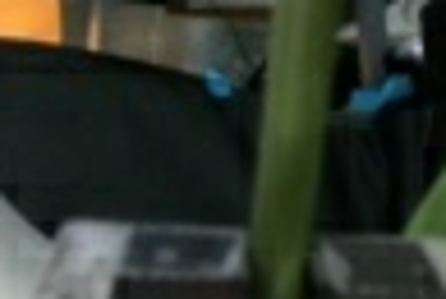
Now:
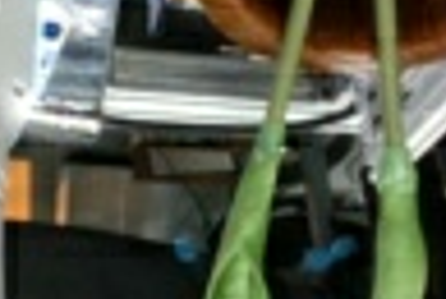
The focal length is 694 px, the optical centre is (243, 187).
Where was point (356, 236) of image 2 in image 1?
[413, 76]
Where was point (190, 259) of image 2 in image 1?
[224, 95]
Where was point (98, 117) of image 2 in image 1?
out of view
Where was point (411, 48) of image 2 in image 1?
out of view
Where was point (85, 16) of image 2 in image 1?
out of view
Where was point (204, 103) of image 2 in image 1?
out of view
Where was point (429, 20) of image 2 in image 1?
out of view
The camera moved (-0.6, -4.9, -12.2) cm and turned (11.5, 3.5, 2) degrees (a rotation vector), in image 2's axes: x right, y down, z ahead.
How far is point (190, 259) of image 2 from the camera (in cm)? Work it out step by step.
Same point in image 1: (224, 95)
Lens distortion: small
Corrected for the turn = (224, 95) rotated by (-11.5, -3.5, -2) degrees = (181, 236)
Disparity in y = 236 - 259 = -23 px
Pixels from centre = 236 - 187 = 49 px
Depth = (focal length · move down - pixels from centre · move ahead) / disparity = (694 · (-4.9) - 49 · (-12.2)) / (-23) = (-3400.6 - (-597.8)) / (-23) = -2802.8 / (-23) = 121.9 cm
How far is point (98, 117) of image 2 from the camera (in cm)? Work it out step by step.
Same point in image 1: out of view, so can't triangulate
Estimated depth ≈ 55.7 cm
